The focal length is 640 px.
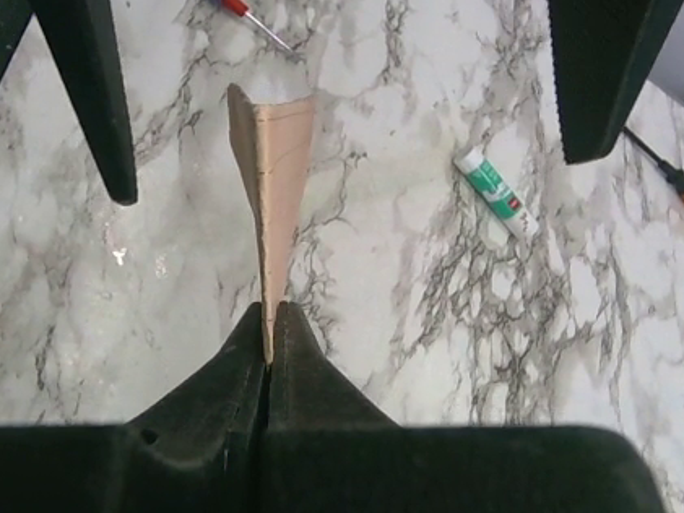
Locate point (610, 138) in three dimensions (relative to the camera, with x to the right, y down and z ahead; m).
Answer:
(0.053, -0.024, 0.129)

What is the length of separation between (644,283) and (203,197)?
42.5cm

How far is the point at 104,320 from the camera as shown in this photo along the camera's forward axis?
1.044 ft

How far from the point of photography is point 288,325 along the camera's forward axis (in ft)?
0.417

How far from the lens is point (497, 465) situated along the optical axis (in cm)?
3.3

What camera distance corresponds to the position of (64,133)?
1.064ft

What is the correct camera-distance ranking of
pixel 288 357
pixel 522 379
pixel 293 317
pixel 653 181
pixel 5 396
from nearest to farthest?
pixel 288 357
pixel 293 317
pixel 5 396
pixel 522 379
pixel 653 181

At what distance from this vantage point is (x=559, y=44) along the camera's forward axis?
135 mm

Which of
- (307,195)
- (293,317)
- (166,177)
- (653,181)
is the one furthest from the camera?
(653,181)

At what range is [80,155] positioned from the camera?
1.074 ft

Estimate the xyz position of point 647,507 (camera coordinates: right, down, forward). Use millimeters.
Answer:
(15, 12, 32)

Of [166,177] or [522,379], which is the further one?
[522,379]

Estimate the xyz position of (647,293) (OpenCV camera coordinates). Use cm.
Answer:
(27.6, 3.3, 59.2)

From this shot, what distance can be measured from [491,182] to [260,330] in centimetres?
38.2

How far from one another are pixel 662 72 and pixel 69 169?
0.669 metres

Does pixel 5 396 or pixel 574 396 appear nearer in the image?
pixel 5 396

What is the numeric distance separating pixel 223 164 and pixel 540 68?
13.16 inches

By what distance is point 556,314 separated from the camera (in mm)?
515

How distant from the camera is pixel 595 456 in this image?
34 mm

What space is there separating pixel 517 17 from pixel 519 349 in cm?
29.7

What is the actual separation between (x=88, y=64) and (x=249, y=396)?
0.057m

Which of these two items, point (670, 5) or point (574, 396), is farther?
point (574, 396)

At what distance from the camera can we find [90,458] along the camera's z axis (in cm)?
3.3
